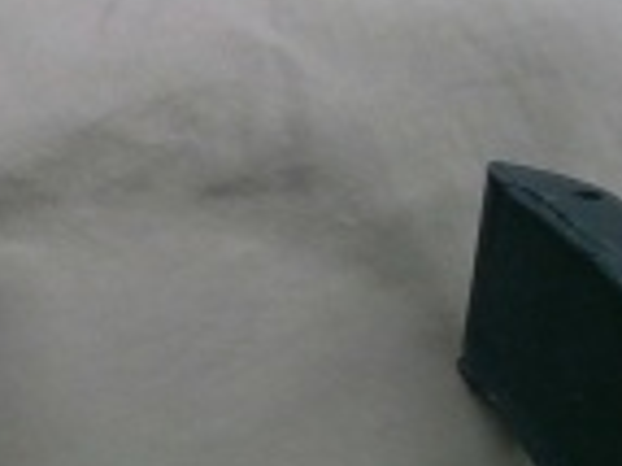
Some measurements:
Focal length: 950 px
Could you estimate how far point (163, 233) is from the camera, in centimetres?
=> I'd say 13.6 cm.
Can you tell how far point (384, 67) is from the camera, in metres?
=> 0.146 m from the camera.
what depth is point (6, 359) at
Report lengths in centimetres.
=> Its depth is about 11.8 cm.
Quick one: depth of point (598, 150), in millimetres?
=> 150 mm from the camera.
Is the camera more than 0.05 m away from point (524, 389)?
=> yes
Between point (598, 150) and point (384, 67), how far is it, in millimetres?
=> Roughly 33 mm in a straight line.
